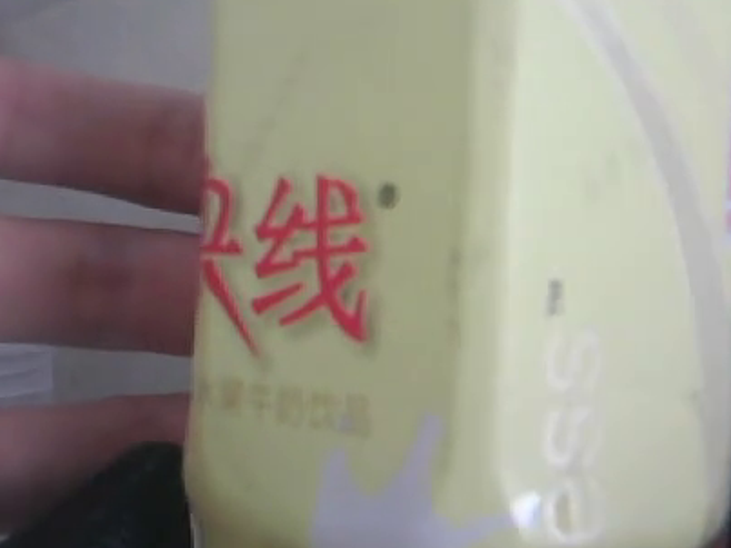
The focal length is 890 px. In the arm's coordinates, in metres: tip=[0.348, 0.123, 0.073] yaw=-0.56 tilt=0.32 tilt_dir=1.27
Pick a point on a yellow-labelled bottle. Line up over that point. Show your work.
Yellow-labelled bottle: at (461, 224)
Going straight down, the gripper lands at: (469, 512)
Offset right in the image ≈ 0.001 m
Offset up in the image ≈ 0.038 m
Image right, in the arm's axes = (cos(yaw), sin(yaw)) = (cos(-0.56), sin(-0.56)) = (0.847, -0.531)
Image up, in the arm's axes = (-sin(yaw), cos(yaw)) = (0.531, 0.847)
Move = offset right × image right + offset up × image up = 0.001 × (0.847, -0.531) + 0.038 × (0.531, 0.847) = (0.021, 0.032) m
Goal = tip + move = (0.348, 0.123) + (0.021, 0.032) = (0.369, 0.155) m
Distance to move = √(0.021² + 0.032²) = 0.038 m
Lined up before moving (within 0.02 m)? 0.038 ≥ 0.02, so no
